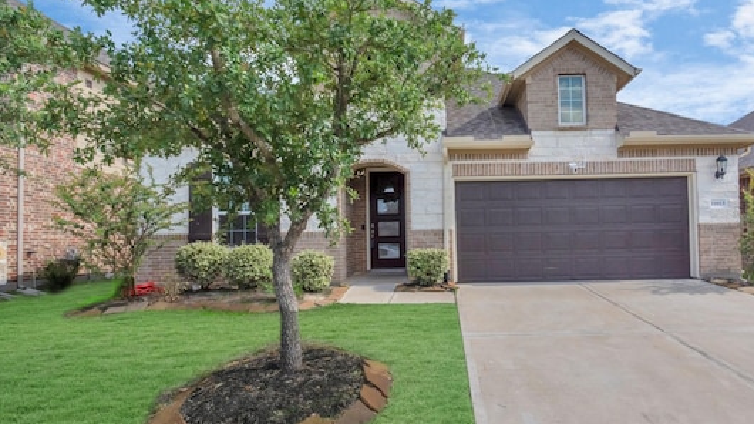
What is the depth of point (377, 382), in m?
4.062
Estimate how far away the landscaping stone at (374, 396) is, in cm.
369.1
